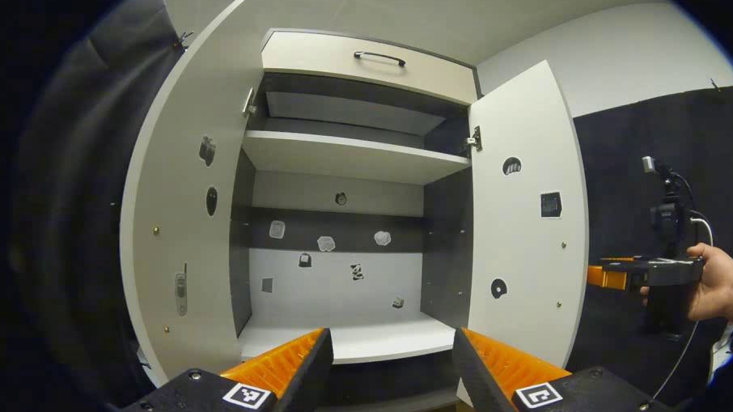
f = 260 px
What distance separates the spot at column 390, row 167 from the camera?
About 60.8 cm.
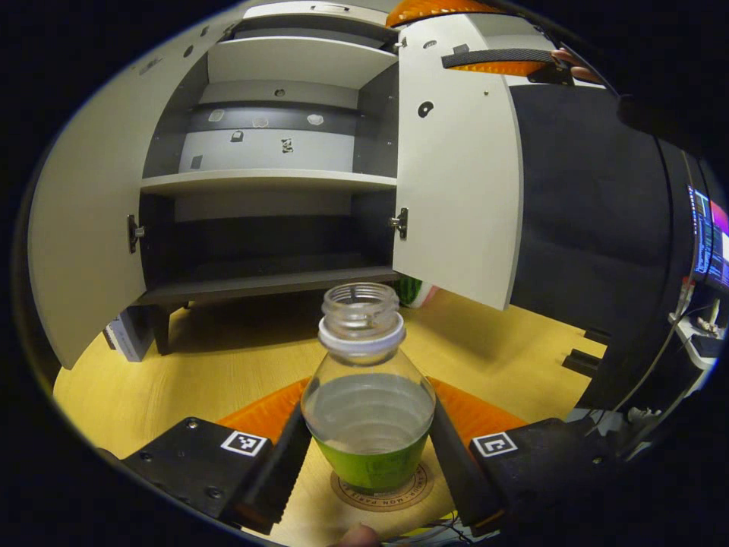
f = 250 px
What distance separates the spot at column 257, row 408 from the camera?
About 9.5 cm.
